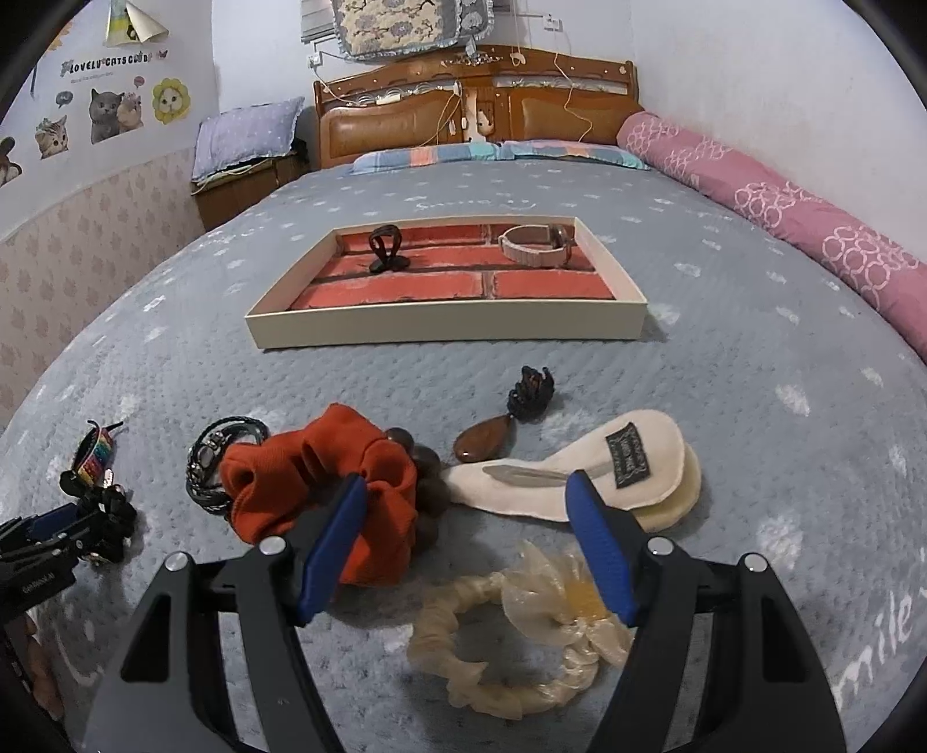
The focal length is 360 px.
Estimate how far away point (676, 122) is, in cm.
112.0
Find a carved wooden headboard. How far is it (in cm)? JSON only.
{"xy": [475, 110], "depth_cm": 143.5}
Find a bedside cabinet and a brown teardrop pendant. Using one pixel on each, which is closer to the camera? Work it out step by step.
Bedside cabinet: pixel (244, 186), depth ≈ 139.5 cm
Brown teardrop pendant: pixel (484, 441), depth ≈ 18.9 cm
Comparison: 18.9 < 139.5
Answer: brown teardrop pendant
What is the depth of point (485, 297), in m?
0.319
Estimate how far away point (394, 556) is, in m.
0.110
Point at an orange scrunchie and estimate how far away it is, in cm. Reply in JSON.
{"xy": [324, 470], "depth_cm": 13.6}
